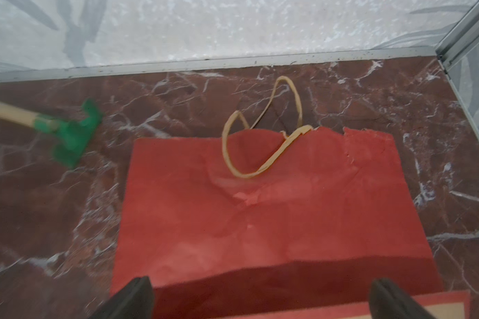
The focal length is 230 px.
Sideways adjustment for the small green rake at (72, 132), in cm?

22.7 centimetres to the left

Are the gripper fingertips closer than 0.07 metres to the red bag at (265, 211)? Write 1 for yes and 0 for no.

0

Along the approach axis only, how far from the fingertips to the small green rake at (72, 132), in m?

0.196 metres

